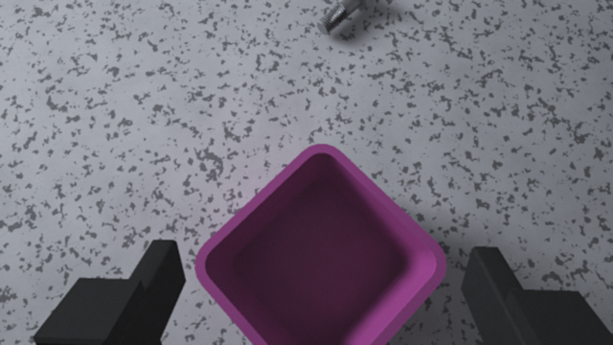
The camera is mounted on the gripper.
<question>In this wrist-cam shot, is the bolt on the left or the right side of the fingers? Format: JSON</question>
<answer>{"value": "right"}</answer>
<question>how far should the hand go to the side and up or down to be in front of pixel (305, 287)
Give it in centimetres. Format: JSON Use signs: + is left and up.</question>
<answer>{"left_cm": 1.2, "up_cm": -13.9}</answer>
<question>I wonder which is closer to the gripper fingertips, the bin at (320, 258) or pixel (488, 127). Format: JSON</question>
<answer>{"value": "bin"}</answer>
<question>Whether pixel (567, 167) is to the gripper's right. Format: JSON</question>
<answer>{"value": true}</answer>
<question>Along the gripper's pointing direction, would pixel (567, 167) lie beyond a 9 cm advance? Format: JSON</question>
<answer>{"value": true}</answer>
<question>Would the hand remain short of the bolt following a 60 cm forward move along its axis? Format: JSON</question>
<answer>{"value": false}</answer>
